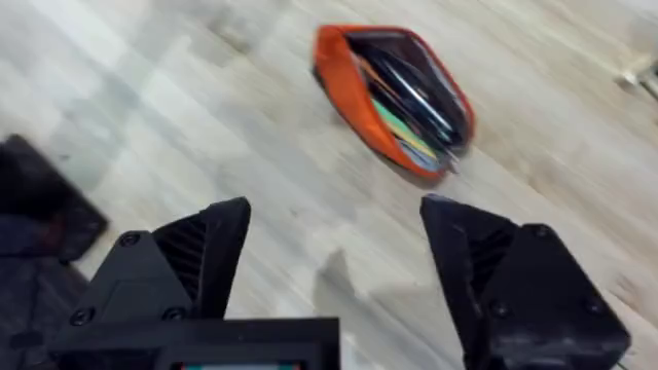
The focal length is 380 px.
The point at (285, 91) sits 0.511 meters from the camera.
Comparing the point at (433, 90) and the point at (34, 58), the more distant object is the point at (34, 58).
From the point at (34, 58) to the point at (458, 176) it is 0.629 meters.
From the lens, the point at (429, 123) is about 0.441 meters away.
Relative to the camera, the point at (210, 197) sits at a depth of 0.490 meters.
